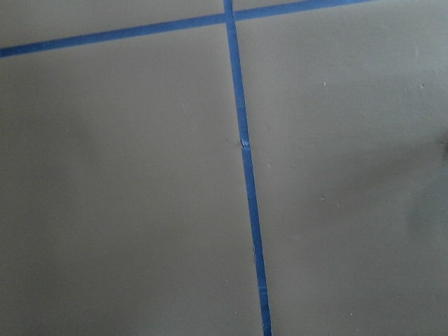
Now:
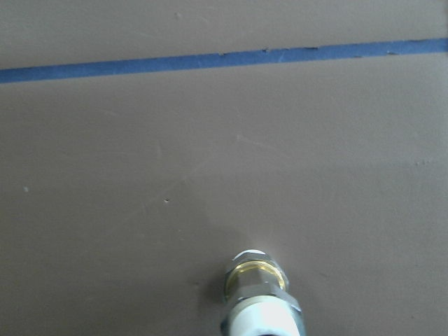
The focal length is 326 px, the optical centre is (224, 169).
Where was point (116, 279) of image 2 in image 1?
[386, 143]
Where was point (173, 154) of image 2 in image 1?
[427, 52]
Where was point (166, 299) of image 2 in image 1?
[420, 155]
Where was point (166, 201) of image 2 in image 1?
[422, 86]
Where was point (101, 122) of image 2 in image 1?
[377, 32]
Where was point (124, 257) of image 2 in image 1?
[392, 127]
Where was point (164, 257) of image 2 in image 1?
[419, 126]
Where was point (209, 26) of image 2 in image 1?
out of view
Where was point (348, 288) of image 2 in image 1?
out of view
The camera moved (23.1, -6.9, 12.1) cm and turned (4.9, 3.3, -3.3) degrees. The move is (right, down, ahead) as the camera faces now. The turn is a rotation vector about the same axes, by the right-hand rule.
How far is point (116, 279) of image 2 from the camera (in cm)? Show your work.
In image 1: (386, 143)
Lens distortion: small
Corrected for the turn = (386, 143) rotated by (-4.9, -3.3, 3.3) degrees = (363, 180)
Parallax in x = 363 − 116 = 247 px
Pixels from centre = 363 − 224 = 139 px
Depth = (focal length × move right − pixels from centre × move ahead) / parallax = (326 × 23.1 − 139 × 12.1) / 247 = (7530.6 − 1681.9) / 247 = 5848.7 / 247 = 23.7 cm
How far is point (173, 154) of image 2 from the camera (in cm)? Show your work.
In image 1: (427, 52)
Lens distortion: small
Corrected for the turn = (427, 52) rotated by (-4.9, -3.3, 3.3) degrees = (402, 96)
Parallax in x = 402 − 173 = 229 px
Pixels from centre = 402 − 224 = 178 px
Depth = (focal length × move right − pixels from centre × move ahead) / parallax = (326 × 23.1 − 178 × 12.1) / 229 = (7530.6 − 2153.8) / 229 = 5376.8 / 229 = 23.5 cm
